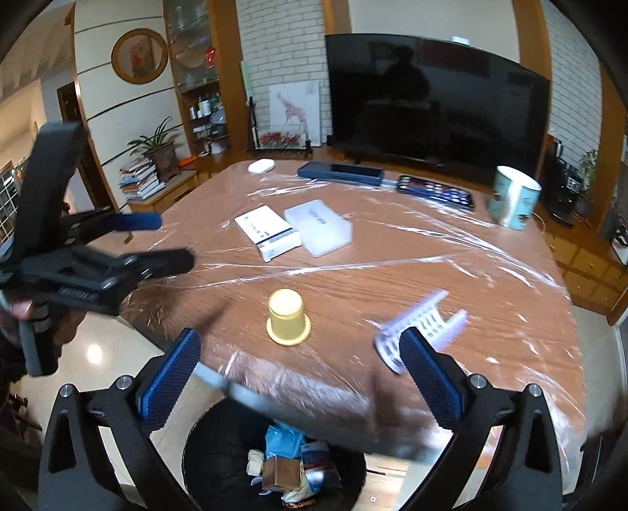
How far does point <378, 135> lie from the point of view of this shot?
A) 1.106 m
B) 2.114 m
A
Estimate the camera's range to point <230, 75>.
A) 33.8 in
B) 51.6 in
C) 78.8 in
B
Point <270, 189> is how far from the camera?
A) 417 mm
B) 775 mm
A
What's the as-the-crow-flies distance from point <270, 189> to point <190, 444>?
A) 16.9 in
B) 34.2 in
A
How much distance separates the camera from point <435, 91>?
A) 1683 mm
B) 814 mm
B
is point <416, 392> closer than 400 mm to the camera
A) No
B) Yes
B
